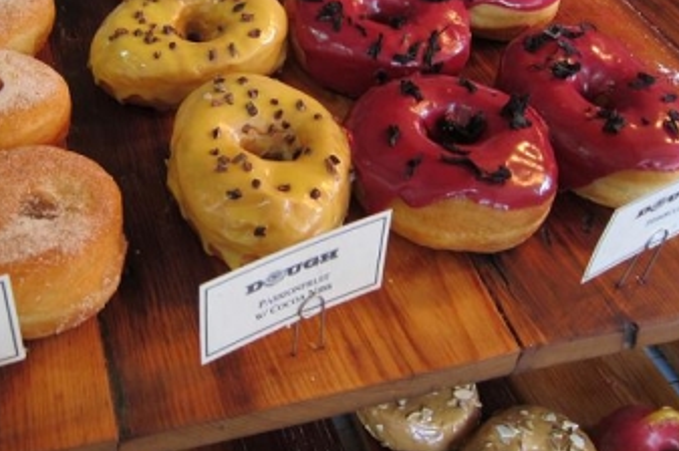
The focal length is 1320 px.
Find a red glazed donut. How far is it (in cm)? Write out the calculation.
Pixel: (452, 162)
Endpoints: (347, 119), (551, 204)
Apparent span = sqrt((551 - 347)^2 + (204 - 119)^2) = 221 px
True span: about 10.9 cm
Distance = focal length * true span / apparent span = 1320 * 10.9 / 221 = 65.1 cm
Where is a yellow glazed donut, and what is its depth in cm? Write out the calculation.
Pixel: (186, 37)
Endpoints: (91, 63), (285, 11)
Apparent span = sqrt((285 - 91)^2 + (63 - 11)^2) = 201 px
True span: about 11.2 cm
Distance = focal length * true span / apparent span = 1320 * 11.2 / 201 = 73.6 cm
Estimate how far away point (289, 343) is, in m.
0.616
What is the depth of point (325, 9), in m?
0.749
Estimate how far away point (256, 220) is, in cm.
62.4
